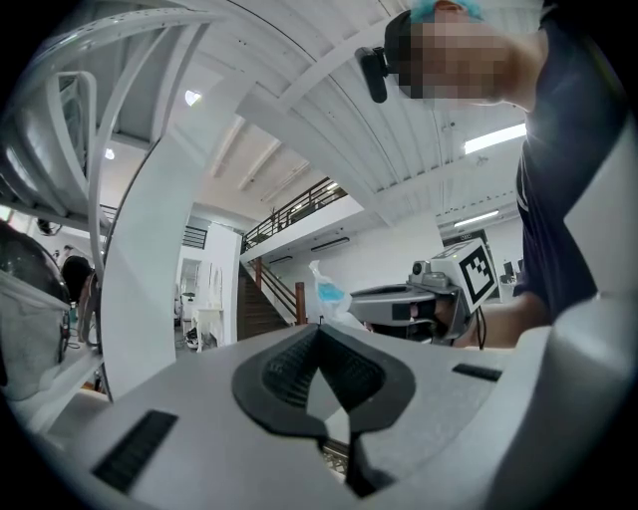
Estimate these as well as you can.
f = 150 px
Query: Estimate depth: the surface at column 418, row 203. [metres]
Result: 2.73 m.
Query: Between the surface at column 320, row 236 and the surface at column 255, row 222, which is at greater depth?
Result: The surface at column 255, row 222.
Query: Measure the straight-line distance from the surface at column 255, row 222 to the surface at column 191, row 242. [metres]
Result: 2.56 m.
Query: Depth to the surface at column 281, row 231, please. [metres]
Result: 3.96 m.
